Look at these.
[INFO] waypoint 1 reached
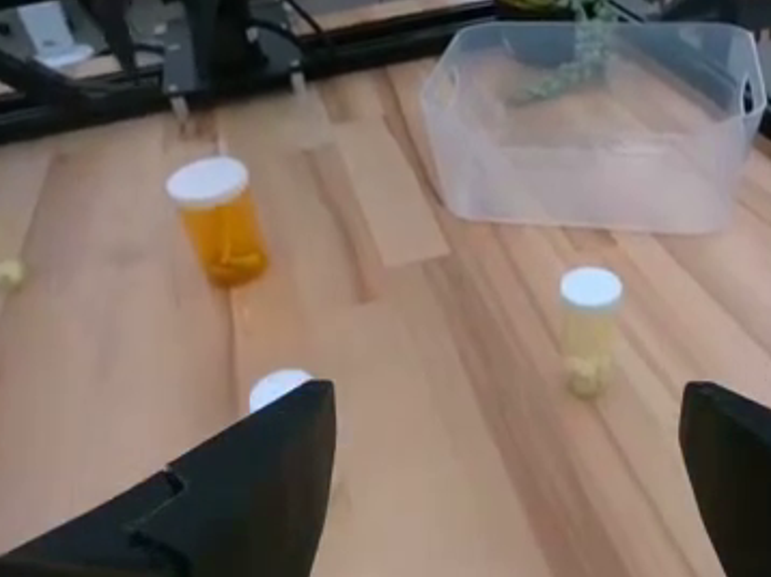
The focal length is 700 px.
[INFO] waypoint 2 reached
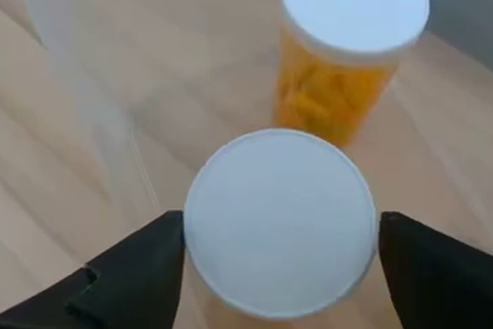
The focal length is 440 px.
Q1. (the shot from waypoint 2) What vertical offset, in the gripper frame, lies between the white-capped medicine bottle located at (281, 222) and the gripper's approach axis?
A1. Up 5 mm.

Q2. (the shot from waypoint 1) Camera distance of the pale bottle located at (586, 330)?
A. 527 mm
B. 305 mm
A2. B. 305 mm

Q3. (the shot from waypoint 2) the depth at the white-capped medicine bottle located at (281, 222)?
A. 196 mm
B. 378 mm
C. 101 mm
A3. C. 101 mm

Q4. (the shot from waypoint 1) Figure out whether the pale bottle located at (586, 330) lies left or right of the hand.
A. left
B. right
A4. B. right

